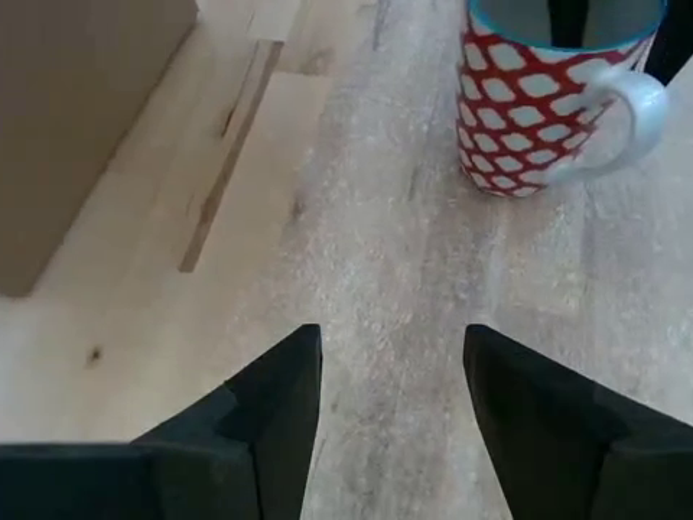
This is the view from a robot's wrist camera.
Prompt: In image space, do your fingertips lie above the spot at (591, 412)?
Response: Yes.

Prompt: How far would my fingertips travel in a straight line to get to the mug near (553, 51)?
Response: 135 mm.

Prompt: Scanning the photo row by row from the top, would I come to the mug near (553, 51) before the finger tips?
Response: Yes.

